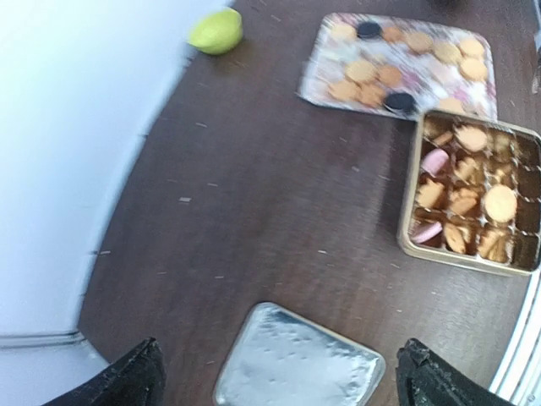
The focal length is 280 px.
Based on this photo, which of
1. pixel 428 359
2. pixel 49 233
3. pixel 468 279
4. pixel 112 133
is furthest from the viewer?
pixel 112 133

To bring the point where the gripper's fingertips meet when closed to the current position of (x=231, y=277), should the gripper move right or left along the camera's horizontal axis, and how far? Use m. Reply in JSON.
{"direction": "left", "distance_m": 0.068}

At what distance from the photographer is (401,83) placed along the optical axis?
380mm

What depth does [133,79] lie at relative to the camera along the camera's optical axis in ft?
1.557

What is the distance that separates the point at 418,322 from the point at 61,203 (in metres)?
0.608

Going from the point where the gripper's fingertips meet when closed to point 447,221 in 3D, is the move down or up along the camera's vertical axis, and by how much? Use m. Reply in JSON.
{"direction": "up", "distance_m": 0.042}

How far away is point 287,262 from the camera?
0.378 metres

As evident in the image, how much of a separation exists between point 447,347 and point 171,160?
525 millimetres

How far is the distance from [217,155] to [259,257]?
0.185 metres

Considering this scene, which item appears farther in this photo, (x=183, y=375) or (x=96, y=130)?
(x=96, y=130)

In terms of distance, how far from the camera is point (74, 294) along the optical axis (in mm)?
495

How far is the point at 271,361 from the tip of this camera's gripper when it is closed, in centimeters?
29.6

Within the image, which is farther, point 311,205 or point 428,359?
point 311,205

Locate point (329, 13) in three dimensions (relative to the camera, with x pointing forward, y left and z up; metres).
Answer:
(0.465, -0.102, 0.391)

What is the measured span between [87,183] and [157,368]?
51.1 centimetres

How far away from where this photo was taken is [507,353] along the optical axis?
254 mm

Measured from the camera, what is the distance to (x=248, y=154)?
1.433ft

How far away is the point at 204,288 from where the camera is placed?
1.334 feet

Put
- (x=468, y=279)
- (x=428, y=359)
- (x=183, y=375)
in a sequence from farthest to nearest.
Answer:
(x=183, y=375) > (x=468, y=279) > (x=428, y=359)

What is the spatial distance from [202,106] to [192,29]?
0.768 feet

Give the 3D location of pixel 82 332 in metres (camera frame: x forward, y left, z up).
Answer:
(0.474, 0.420, -0.260)

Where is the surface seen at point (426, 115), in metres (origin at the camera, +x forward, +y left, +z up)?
(0.314, -0.189, 0.122)

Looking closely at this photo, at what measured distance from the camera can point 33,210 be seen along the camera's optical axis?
14.73 inches

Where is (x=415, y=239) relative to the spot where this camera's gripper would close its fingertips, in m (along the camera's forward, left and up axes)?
(0.201, -0.154, 0.021)

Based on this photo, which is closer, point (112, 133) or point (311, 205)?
point (311, 205)

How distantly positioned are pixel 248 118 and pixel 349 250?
26.8 centimetres

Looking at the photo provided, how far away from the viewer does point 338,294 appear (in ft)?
1.138
